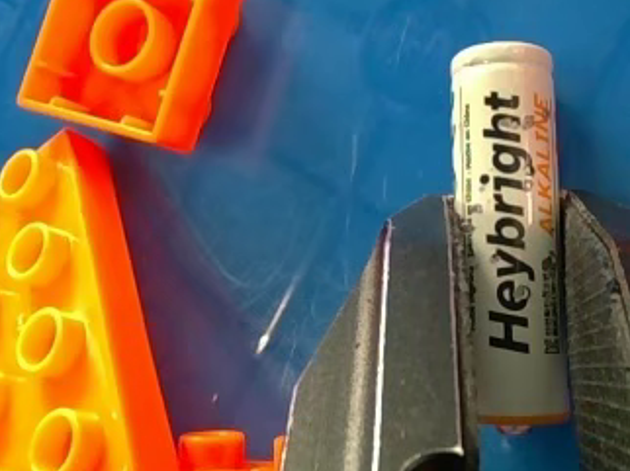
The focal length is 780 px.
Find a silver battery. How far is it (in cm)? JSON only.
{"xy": [503, 255], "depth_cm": 9.5}
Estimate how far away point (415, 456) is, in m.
0.059
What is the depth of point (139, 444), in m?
0.107
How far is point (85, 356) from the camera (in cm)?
11.4
